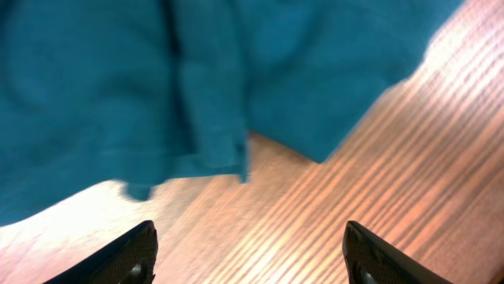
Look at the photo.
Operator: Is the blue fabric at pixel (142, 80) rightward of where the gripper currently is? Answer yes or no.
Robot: no
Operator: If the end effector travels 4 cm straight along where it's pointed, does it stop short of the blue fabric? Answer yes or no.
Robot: yes
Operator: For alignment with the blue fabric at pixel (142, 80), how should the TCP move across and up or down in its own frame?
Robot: 6.2 cm left, then 4.0 cm up
